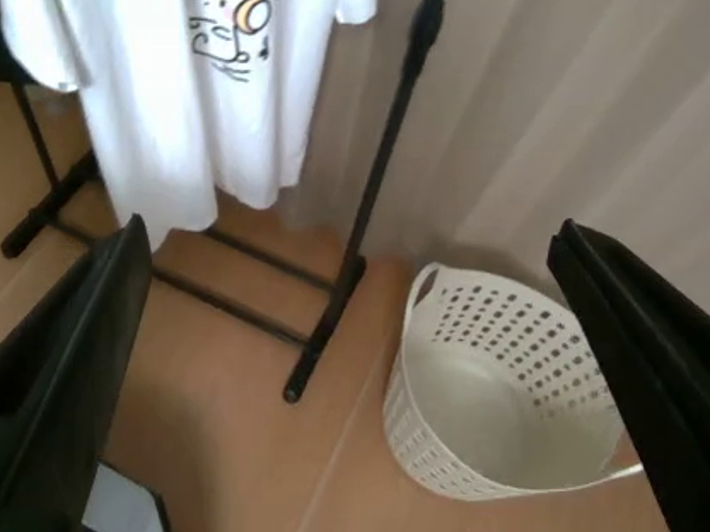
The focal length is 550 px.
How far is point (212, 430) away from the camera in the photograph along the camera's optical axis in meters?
1.057

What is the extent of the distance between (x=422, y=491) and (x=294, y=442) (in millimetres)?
268

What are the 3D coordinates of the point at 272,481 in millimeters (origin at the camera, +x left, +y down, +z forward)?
(157, 408, 1024)

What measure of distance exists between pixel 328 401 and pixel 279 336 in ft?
0.569

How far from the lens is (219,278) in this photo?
1.238 metres

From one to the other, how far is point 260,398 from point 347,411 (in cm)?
18.1

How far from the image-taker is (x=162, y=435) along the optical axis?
1031 millimetres

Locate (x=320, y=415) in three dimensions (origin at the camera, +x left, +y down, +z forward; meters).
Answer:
(0.073, 0.304, 1.115)

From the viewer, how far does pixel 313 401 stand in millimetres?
1128

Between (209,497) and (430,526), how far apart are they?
42.2 centimetres

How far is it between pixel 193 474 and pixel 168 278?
0.421 meters

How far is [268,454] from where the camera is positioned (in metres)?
1.050

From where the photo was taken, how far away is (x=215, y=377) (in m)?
1.114

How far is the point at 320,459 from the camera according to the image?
1067 mm

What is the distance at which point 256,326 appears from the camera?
46.71 inches

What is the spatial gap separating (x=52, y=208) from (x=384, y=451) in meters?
0.920

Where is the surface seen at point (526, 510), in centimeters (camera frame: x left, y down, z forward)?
(-34.1, 49.0, 111.9)

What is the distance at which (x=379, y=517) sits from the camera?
1030 mm
